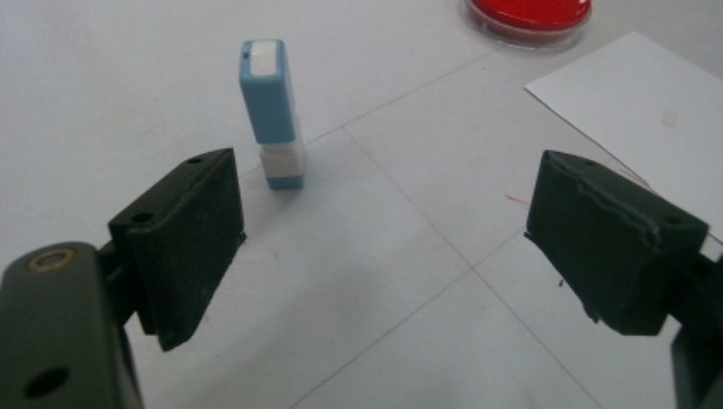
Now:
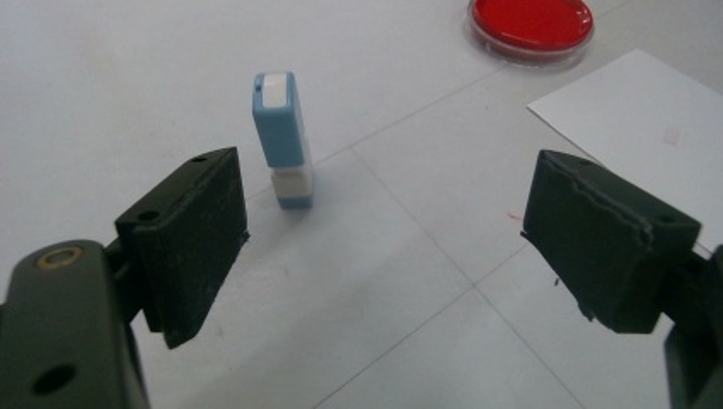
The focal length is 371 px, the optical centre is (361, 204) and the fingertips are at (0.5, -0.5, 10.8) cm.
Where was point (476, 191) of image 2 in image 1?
[474, 173]
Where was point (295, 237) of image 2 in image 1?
[286, 219]
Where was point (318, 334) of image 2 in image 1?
[309, 319]
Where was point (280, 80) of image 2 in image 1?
[269, 49]
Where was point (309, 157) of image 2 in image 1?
[300, 135]
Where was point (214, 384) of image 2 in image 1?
[199, 372]
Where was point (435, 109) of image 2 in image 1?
[430, 89]
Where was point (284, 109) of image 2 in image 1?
[274, 78]
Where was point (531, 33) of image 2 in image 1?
[528, 12]
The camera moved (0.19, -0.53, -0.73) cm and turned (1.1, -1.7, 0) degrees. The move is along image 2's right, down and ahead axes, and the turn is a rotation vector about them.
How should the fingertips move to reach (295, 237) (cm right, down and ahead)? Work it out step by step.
Same point in image 1: (286, 219)
Lens distortion: small
With the camera's turn undone = (286, 219) rotated by (-1.1, 1.7, 0) degrees = (297, 226)
Disparity in y = 226 - 237 = -11 px
Pixels from centre = 226 - 204 = 22 px
Depth = (focal length * move down - pixels from centre * move ahead) / disparity = (371 * (-0.53) - 22 * (-0.73)) / (-11) = (-196.63 - (-16.06)) / (-11) = -180.57 / (-11) = 16.4 cm
Right of the camera = (x - centre x) * depth / focal length = (295 - 361) * 16.4 / 371 = -2.9 cm
Down from the camera = (y - centre y) * depth / focal length = (237 - 204) * 16.4 / 371 = 1.5 cm
From the fingertips = (right, down, depth) - fingertips = (-2.9, 1.5, 16.4) - (0.5, -0.5, 10.8) = (-3.4, 2.0, 5.6) cm
If I closed now, would that point be between the fingertips? no
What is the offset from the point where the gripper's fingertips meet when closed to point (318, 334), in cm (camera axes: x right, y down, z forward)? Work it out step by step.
Same point in image 1: (309, 319)
Lens distortion: small
With the camera's turn undone = (309, 319) rotated by (-1.1, 1.7, 0) degrees = (320, 326)
Disparity in y = 326 - 334 = -8 px, too small to triangulate
Depth: about 14.1 cm
Right of the camera = (x - centre x) * depth / focal length = (318 - 361) * 14.1 / 371 = -1.6 cm
Down from the camera = (y - centre y) * depth / focal length = (334 - 204) * 14.1 / 371 = 4.9 cm
From the fingertips = (right, down, depth) - fingertips = (-1.6, 4.9, 14.1) - (0.5, -0.5, 10.8) = (-2.1, 5.4, 3.3) cm
If I closed now, would that point be between the fingertips? no
